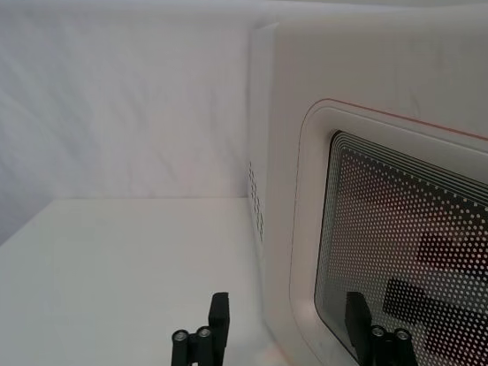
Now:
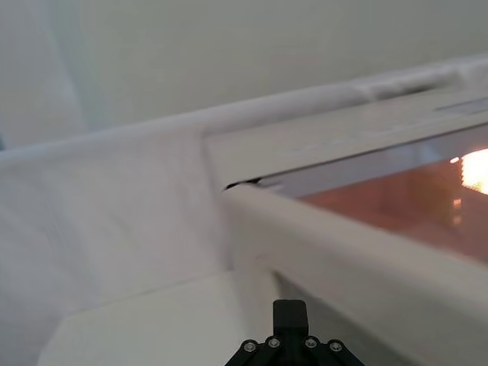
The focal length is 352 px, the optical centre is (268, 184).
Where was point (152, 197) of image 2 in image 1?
[177, 89]
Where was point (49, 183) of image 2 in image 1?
[68, 40]
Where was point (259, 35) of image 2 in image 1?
out of view
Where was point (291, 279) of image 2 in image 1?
[356, 131]
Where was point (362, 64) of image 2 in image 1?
[447, 8]
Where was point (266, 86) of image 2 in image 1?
[333, 3]
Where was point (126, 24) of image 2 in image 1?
out of view
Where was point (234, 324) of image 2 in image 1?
[235, 246]
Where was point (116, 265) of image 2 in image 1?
[120, 157]
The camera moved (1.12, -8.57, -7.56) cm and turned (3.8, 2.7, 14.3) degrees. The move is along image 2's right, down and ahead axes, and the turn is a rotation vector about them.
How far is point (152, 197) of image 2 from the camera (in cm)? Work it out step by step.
Same point in image 1: (177, 89)
Lens distortion: small
Without the rotation = (177, 89) rotated by (-3.8, -2.7, -14.3) degrees = (143, 140)
Parallax in y = 140 - 197 = -57 px
Pixels from centre = 140 - 184 = -44 px
Depth = (focal length * move down - pixels from centre * move ahead) / parallax = (352 * (-8.57) - (-44) * (-7.56)) / (-57) = (-3016.64 - 332.64) / (-57) = -3349.28 / (-57) = 58.8 cm
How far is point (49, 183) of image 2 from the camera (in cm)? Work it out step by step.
Same point in image 1: (68, 40)
Lens distortion: small
Without the rotation = (68, 40) rotated by (-3.8, -2.7, -14.3) degrees = (23, 118)
Parallax in y = 118 - 183 = -65 px
Pixels from centre = 118 - 184 = -66 px
Depth = (focal length * move down - pixels from centre * move ahead) / parallax = (352 * (-8.57) - (-66) * (-7.56)) / (-65) = (-3016.64 - 498.96) / (-65) = -3515.6 / (-65) = 54.1 cm
